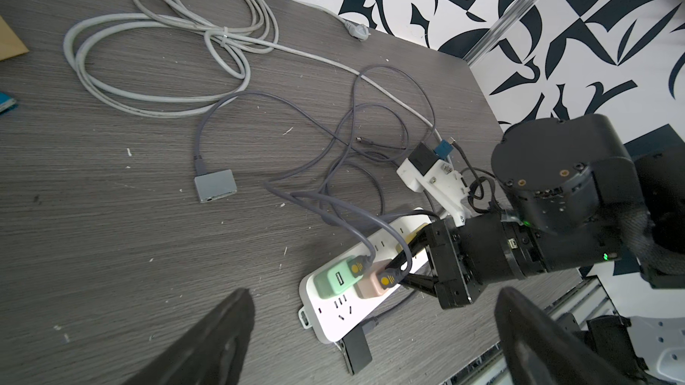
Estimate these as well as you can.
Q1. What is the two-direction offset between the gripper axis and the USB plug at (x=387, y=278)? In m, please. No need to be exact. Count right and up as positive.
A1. 0.02, -0.14

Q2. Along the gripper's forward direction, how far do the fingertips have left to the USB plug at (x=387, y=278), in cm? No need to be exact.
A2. 13

